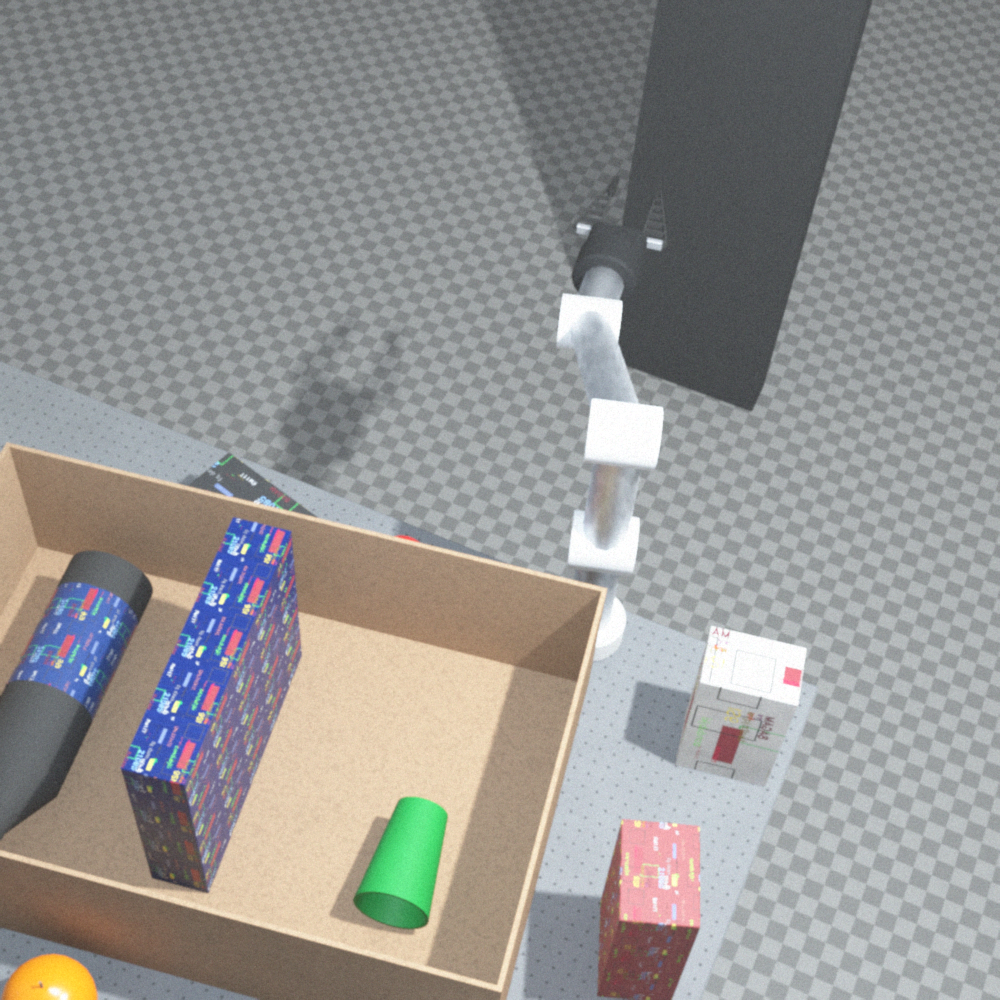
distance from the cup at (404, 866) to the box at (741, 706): 0.34 m
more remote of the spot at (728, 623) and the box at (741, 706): The spot at (728, 623)
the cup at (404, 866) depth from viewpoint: 1.45 m
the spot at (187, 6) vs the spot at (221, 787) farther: The spot at (187, 6)
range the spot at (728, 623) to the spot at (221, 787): 1.41 m
